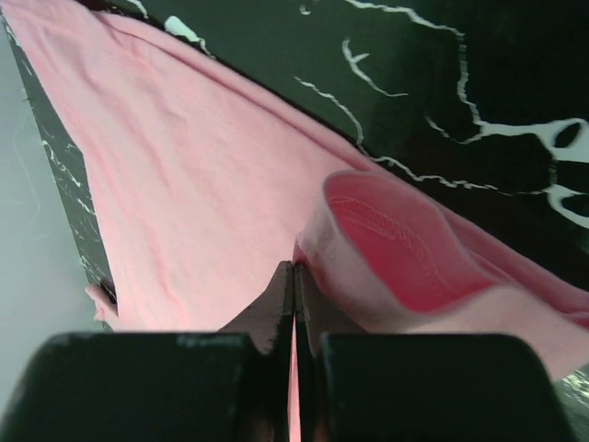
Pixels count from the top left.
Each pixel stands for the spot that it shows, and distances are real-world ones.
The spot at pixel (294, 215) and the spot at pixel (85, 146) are 22.5 centimeters apart.
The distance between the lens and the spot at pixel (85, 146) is 29.8 centimeters.
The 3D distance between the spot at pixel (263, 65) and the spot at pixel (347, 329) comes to 11.3 centimeters.
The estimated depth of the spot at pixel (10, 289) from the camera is 51.3 centimeters.
